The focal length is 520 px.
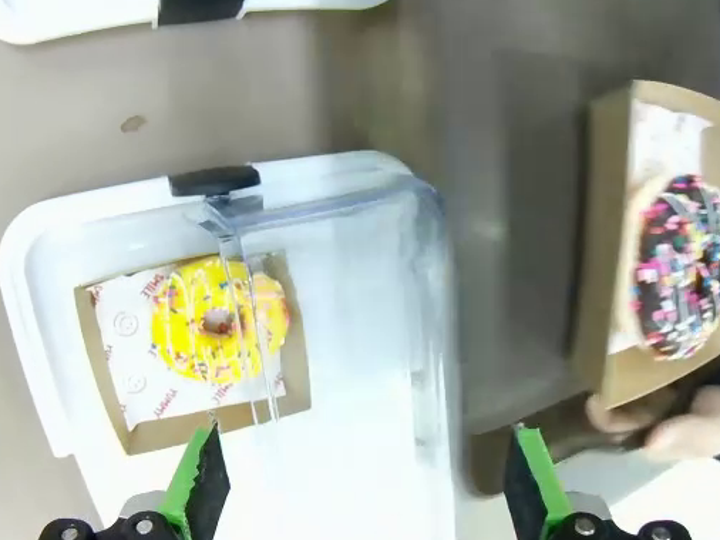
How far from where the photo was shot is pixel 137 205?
0.305 meters

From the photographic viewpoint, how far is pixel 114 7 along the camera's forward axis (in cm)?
27.2

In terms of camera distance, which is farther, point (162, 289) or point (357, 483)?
point (357, 483)

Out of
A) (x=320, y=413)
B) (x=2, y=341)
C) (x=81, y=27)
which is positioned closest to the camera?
(x=81, y=27)

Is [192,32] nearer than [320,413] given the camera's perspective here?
Yes

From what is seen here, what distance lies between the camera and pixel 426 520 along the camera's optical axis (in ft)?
1.559

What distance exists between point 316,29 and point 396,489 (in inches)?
16.17

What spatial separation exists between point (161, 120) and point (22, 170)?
104 mm

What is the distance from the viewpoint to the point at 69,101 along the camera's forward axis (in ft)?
0.969

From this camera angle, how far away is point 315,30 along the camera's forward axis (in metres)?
0.350

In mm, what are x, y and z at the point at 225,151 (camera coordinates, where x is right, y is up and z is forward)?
(-94, 83, 346)

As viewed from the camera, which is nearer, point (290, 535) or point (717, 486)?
point (290, 535)

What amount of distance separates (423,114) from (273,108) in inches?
4.75

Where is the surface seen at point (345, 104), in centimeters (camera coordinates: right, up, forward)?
(-1.1, 12.3, 37.1)

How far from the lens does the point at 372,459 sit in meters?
0.445

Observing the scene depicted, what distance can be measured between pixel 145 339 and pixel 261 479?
0.521 ft

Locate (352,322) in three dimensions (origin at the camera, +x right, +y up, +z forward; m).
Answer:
(-0.006, -0.042, 0.406)

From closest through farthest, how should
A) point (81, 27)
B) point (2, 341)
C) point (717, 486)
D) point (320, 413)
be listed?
point (81, 27) < point (2, 341) < point (320, 413) < point (717, 486)

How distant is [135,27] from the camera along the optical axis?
0.989 ft

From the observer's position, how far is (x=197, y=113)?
33.2cm

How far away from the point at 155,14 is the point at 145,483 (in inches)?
13.67

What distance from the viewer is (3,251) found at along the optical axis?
0.902 feet

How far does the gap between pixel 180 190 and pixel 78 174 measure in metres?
0.088
